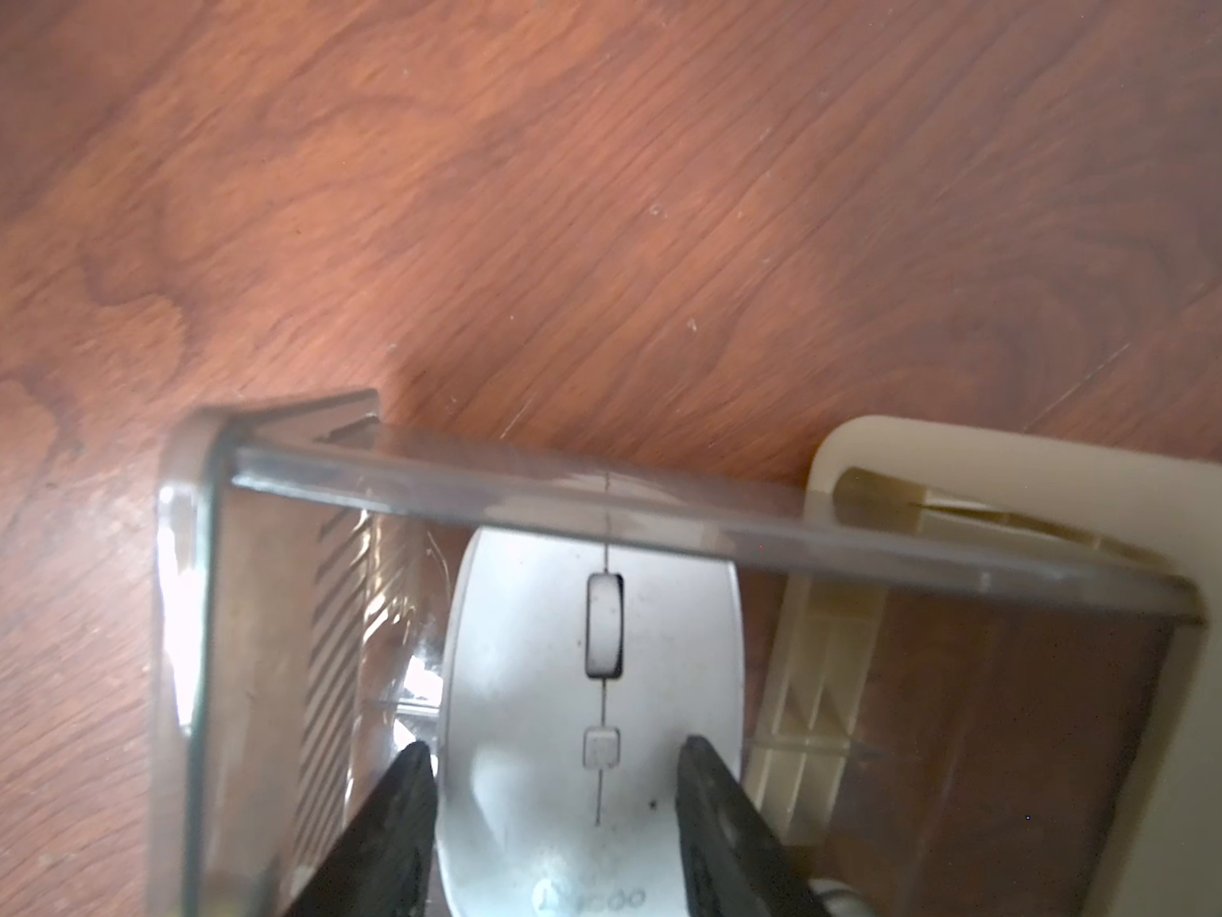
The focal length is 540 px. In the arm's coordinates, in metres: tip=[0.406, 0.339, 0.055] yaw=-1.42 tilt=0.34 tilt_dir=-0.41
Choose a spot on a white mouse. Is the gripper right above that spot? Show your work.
White mouse: at (591, 701)
Going straight down, the gripper lands at: (570, 778)
Gap right in the picture ≈ 0.003 m
Gap up in the picture ≈ 0.016 m
Picture right, in the arm's axes = (cos(yaw), sin(yaw)) = (cos(-1.42), sin(-1.42)) = (0.150, -0.989)
Picture up, in the arm's axes = (-sin(yaw), cos(yaw)) = (0.989, 0.150)
Move = gap right × picture right + gap up × picture up = 0.003 × (0.150, -0.989) + 0.016 × (0.989, 0.150) = (0.016, -0.001) m
Goal = tip + move = (0.406, 0.339) + (0.016, -0.001) = (0.422, 0.338) m
Distance to move = √(0.016² + (-0.001)²) = 0.016 m
Lined up (within 0.02 m)? 0.016 < 0.02, so yes
